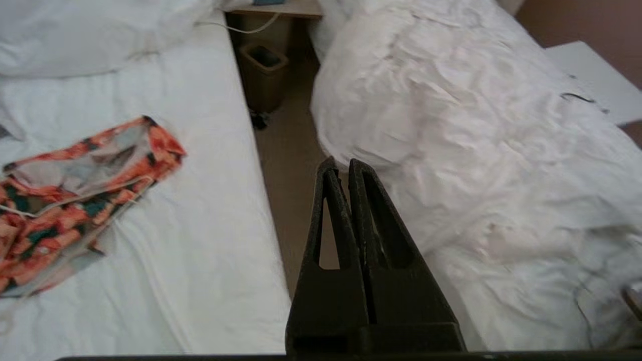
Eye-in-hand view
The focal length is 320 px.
**How far back from the lens is the shirt @ (64, 200) in cm?**
64.2

**Tell me the distance from the viewpoint to pixel (49, 136). Use cm.**
77.8

**what depth is the bin @ (264, 70) at
Use cm.**
148.1

